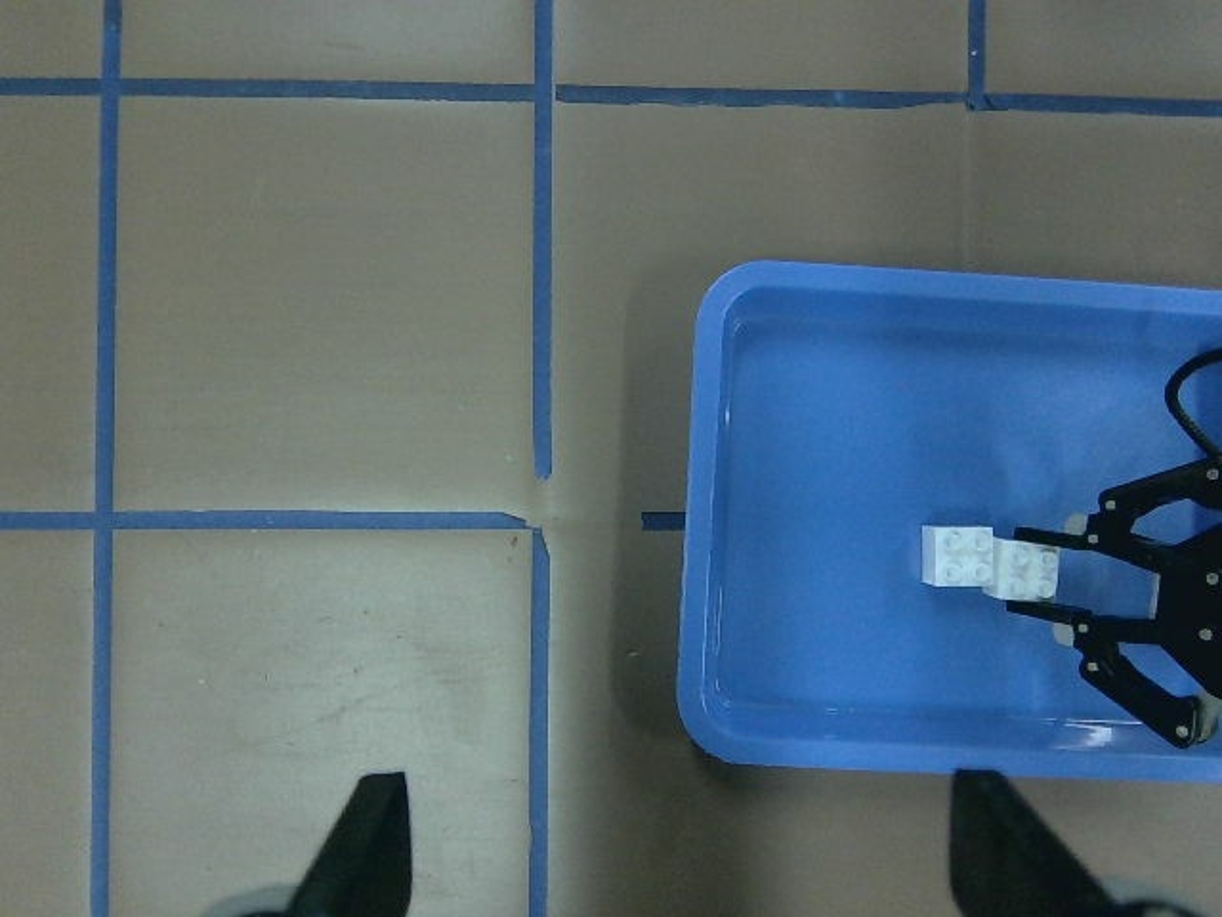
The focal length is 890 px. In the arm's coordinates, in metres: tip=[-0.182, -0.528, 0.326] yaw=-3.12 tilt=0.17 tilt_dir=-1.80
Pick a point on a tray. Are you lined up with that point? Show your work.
Tray: pixel (764, 572)
Where the gripper would land: (619, 597)
Gap right in the image: about 0.082 m
Gap up in the image: about 0.012 m
Image right, in the arm's axes = (cos(yaw), sin(yaw)) = (cos(-3.12), sin(-3.12)) = (-1.000, -0.022)
Image up, in the arm's axes = (-sin(yaw), cos(yaw)) = (0.022, -1.000)
Move = gap right * image right + gap up * image up = 0.082 * (-1.000, -0.022) + 0.012 * (0.022, -1.000) = (-0.082, -0.014) m
New position = tip + move = (-0.182, -0.528) + (-0.082, -0.014) = (-0.264, -0.542) m
Distance to move = sqrt((-0.082)^2 + (-0.014)^2) = 0.083 m
Lined up (within 0.02 m)? 0.083 >= 0.02, so no
